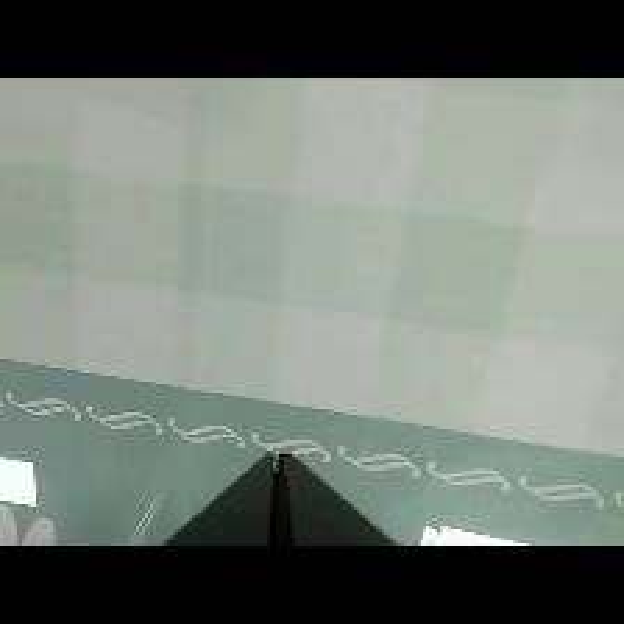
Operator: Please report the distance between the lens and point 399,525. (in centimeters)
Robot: The depth is 28.4 cm.
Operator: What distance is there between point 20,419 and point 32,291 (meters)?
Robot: They're about 0.064 m apart.
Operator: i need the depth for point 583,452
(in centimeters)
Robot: Approximately 26.0 cm.
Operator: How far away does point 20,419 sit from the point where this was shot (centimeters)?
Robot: The camera is 29.3 cm from point 20,419.
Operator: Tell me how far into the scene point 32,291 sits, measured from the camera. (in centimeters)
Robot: Point 32,291 sits about 26.7 cm away.
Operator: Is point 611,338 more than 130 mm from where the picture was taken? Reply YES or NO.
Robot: YES.
